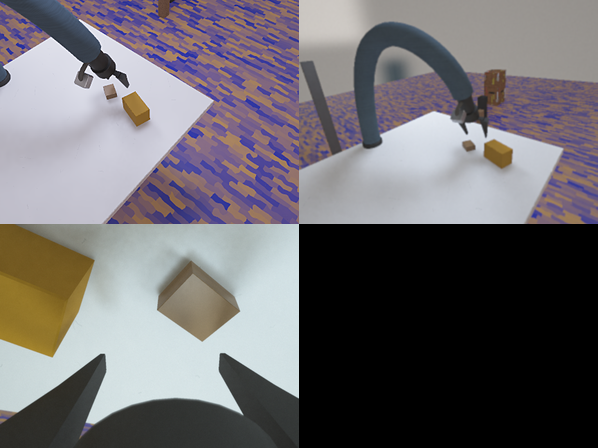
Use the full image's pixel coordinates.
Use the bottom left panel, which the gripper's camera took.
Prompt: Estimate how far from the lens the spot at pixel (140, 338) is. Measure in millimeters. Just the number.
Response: 239

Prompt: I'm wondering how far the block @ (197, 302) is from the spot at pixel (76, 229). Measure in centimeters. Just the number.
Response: 10

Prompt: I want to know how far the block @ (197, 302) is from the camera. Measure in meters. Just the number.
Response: 0.18

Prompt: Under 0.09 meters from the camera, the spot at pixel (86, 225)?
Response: no

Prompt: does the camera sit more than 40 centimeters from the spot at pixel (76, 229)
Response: no

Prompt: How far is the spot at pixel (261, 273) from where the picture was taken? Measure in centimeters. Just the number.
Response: 19

